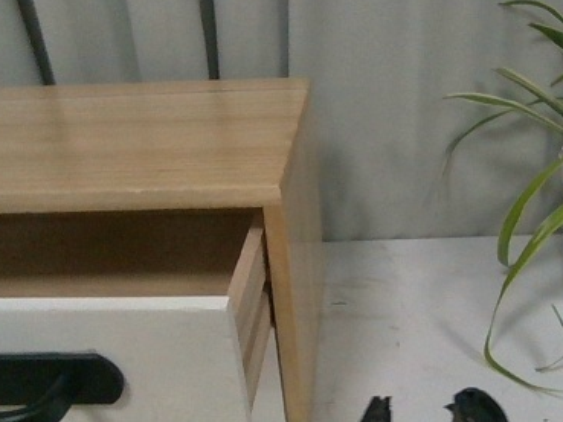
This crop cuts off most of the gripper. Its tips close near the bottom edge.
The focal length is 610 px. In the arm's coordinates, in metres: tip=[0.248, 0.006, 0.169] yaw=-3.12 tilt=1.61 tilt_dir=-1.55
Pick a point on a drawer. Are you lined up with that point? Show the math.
Drawer: at (170, 363)
Where the gripper would land if lowered vertically: below the picture
Error right in the picture ≈ -0.088 m
Error up in the picture ≈ 0.140 m
Picture right, in the arm's axes = (cos(yaw), sin(yaw)) = (cos(-3.12), sin(-3.12)) = (-1.000, -0.022)
Picture up, in the arm's axes = (-sin(yaw), cos(yaw)) = (0.022, -1.000)
Move = error right · picture right + error up · picture up = -0.088 · (-1.000, -0.022) + 0.140 · (0.022, -1.000) = (0.091, -0.138) m
Target = tip + move = (0.248, 0.006) + (0.091, -0.138) = (0.339, -0.132) m
Length of the move = √(0.091² + (-0.138)²) = 0.165 m
Lined up (within 0.02 m)? 0.165 ≥ 0.02, so no
